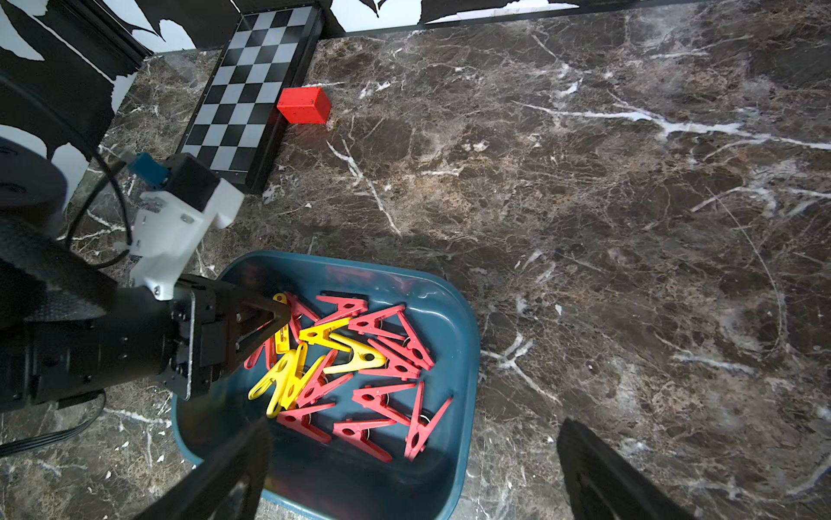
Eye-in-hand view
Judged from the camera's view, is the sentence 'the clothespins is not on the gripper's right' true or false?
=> true
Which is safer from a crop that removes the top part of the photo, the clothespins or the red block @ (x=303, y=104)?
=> the clothespins
